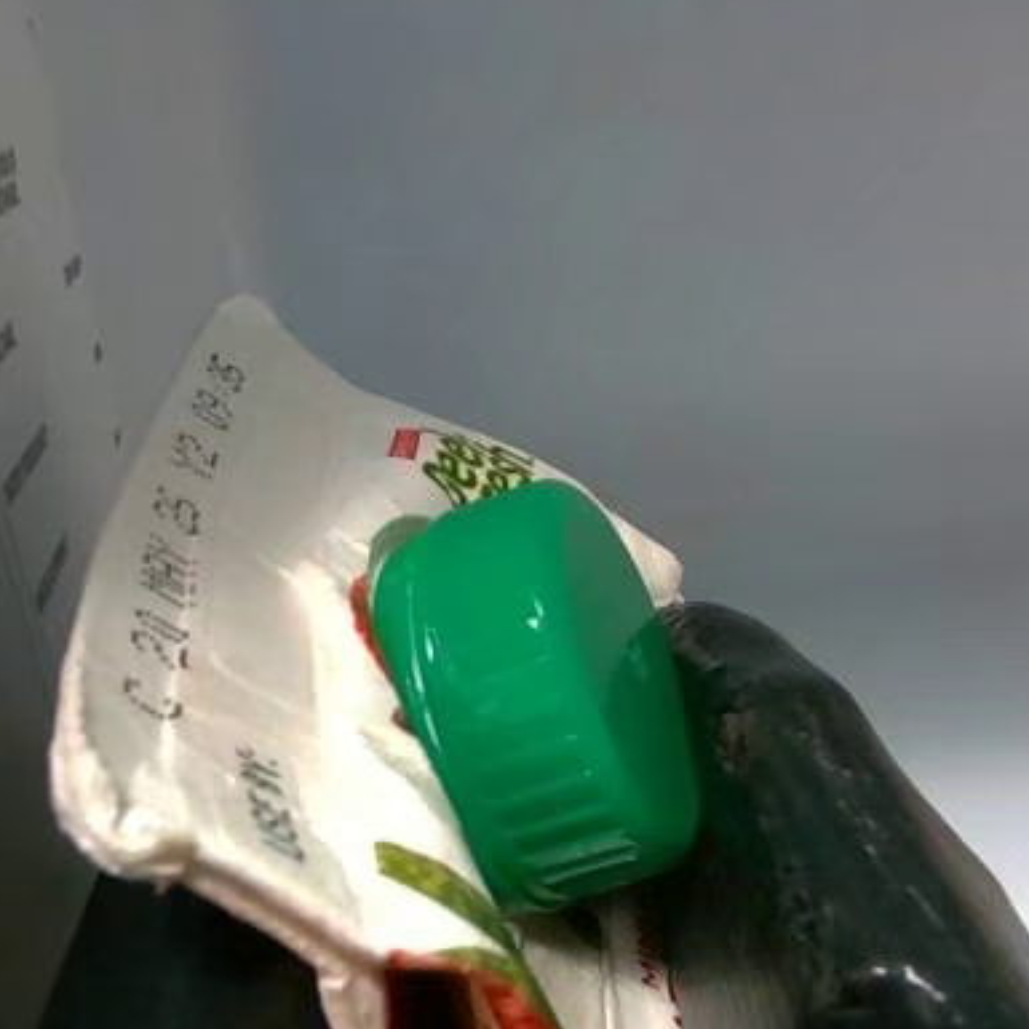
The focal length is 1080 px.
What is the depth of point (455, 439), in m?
0.104
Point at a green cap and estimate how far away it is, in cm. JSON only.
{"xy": [525, 650], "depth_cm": 6.9}
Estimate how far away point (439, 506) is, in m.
0.093
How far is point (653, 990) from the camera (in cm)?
7.7
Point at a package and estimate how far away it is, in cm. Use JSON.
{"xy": [233, 755], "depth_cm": 6.0}
